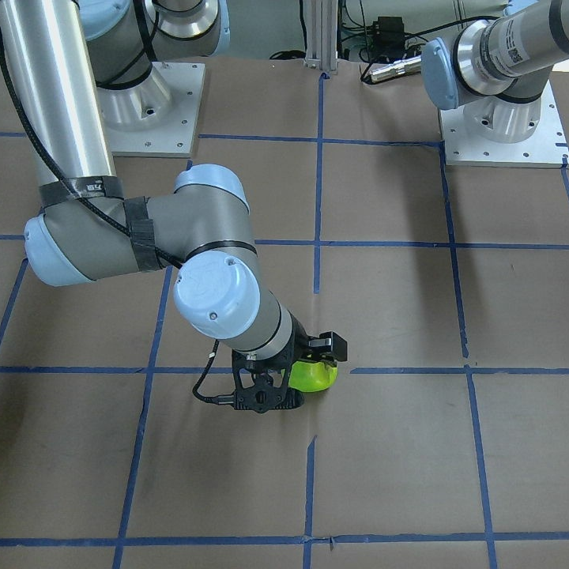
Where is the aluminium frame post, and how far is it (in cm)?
(322, 53), 116.0 cm
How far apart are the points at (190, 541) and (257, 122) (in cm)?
76.5
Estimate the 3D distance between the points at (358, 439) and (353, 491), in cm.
7.2
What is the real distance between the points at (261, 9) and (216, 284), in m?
2.191
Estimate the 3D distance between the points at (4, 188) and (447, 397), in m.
0.865
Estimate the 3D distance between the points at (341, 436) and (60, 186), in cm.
49.0
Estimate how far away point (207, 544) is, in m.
0.724
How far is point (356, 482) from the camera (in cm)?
77.4
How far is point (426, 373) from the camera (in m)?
0.861
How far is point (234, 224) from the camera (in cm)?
57.5
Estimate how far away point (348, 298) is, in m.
0.923
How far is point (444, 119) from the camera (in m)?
1.119
